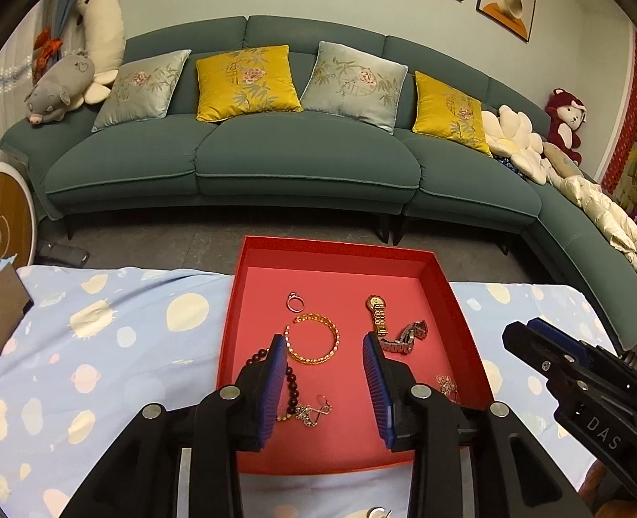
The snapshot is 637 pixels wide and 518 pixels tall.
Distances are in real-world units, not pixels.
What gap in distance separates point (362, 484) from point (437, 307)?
8.63 inches

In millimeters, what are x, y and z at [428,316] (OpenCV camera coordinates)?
(136, 70, 305)

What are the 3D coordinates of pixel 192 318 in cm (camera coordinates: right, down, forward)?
(-13.4, 6.1, 25.7)

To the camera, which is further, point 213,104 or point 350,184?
point 213,104

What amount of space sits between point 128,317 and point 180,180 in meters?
0.578

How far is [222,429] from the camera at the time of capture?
0.059m

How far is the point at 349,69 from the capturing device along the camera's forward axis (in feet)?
2.986

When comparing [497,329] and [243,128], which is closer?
[497,329]

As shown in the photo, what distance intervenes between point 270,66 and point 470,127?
923 millimetres

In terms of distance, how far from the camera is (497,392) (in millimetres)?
230

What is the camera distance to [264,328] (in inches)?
10.37

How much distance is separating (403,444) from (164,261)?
0.949 meters

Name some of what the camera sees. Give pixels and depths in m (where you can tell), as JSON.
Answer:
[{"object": "gold watch", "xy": [377, 313], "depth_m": 0.289}, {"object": "cloth", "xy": [109, 374], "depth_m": 0.187}, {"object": "red tray", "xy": [238, 313]}, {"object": "gold bracelet", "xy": [313, 339]}, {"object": "green sofa", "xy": [281, 168], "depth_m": 0.713}, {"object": "ring", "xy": [296, 303]}]

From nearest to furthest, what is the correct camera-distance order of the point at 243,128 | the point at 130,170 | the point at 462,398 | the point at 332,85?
the point at 462,398 → the point at 130,170 → the point at 243,128 → the point at 332,85

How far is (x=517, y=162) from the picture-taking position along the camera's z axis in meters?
0.966

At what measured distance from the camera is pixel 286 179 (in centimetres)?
72.8

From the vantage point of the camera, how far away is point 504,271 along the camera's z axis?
1046 millimetres

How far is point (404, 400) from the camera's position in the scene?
74mm
